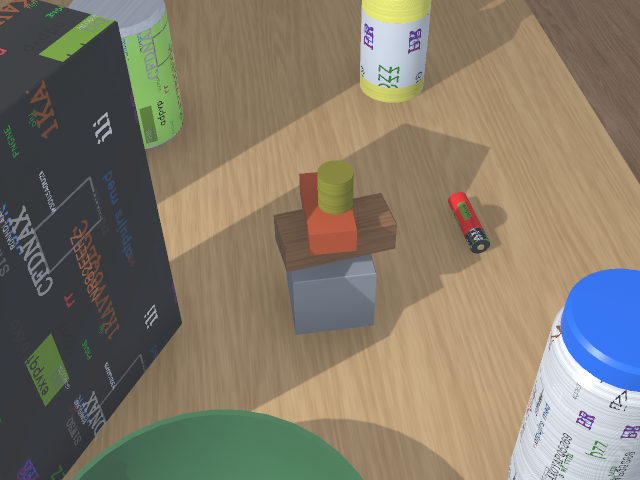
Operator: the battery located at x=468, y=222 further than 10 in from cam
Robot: yes
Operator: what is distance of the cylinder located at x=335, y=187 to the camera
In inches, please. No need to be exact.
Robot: 18
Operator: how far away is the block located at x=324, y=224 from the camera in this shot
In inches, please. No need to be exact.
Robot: 18
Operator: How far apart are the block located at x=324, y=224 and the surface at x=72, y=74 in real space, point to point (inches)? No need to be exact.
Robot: 7
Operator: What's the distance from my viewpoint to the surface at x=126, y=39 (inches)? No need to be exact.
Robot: 23
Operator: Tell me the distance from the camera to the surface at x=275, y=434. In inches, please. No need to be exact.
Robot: 16
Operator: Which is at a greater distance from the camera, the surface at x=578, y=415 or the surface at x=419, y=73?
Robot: surface at x=419, y=73
